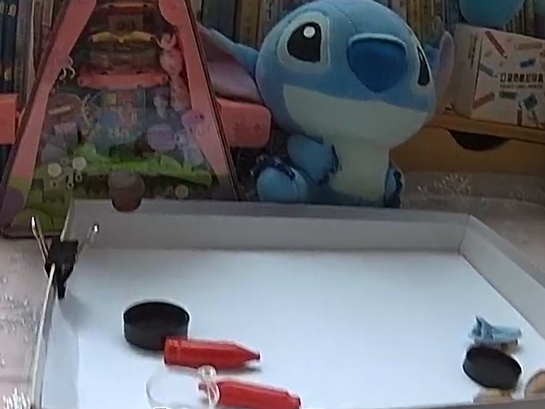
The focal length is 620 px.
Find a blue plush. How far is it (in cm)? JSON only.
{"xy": [348, 87], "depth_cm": 42.6}
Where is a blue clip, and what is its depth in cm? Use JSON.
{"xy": [495, 330], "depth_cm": 34.1}
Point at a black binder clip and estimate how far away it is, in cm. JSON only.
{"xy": [62, 256], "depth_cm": 31.5}
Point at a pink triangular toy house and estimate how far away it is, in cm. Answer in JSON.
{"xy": [120, 87], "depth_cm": 41.4}
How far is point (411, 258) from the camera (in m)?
0.446
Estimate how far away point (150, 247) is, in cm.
41.6
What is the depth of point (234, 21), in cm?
54.5
